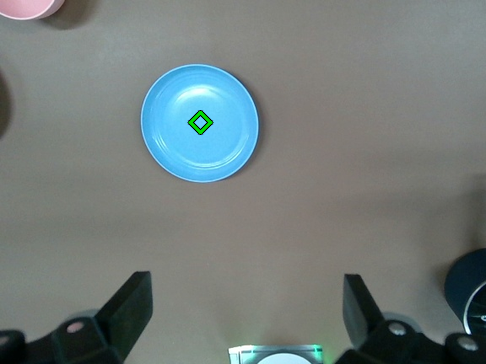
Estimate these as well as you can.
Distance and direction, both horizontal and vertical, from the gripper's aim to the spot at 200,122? Left: 4.3 inches, then up: 3.3 inches
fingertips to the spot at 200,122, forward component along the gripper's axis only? 16.4 inches
